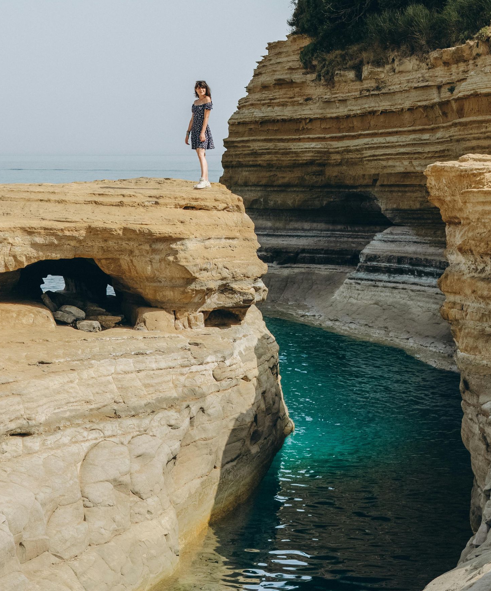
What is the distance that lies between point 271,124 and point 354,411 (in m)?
13.6

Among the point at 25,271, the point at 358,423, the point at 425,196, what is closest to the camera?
the point at 25,271

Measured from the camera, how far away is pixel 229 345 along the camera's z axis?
11173 millimetres

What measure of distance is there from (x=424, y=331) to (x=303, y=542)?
38.2 feet

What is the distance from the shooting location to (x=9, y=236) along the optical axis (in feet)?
32.3

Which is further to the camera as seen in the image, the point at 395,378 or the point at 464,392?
the point at 395,378

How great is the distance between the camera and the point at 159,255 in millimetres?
10799

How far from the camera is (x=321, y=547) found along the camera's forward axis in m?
10.1

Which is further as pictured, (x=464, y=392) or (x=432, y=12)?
(x=432, y=12)

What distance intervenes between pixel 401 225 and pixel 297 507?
14.2 metres

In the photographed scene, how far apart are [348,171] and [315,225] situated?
10.6 feet

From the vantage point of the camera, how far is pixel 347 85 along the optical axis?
23.9m

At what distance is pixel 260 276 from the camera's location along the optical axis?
40.3 feet

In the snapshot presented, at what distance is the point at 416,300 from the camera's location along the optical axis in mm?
21900

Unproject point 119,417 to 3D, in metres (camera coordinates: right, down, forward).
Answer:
(-1.39, 1.35, 8.93)

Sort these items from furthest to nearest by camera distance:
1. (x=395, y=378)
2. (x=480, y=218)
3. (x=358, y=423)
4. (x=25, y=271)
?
(x=395, y=378), (x=358, y=423), (x=25, y=271), (x=480, y=218)

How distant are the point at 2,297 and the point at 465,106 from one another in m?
13.3

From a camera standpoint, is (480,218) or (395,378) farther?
(395,378)

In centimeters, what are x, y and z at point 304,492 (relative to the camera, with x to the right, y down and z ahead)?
(85, 283, 1166)

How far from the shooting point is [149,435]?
9095 mm

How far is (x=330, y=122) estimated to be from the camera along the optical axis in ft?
81.4

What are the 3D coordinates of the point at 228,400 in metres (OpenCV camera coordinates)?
(-0.23, 1.40, 10.81)

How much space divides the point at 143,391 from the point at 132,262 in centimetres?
218
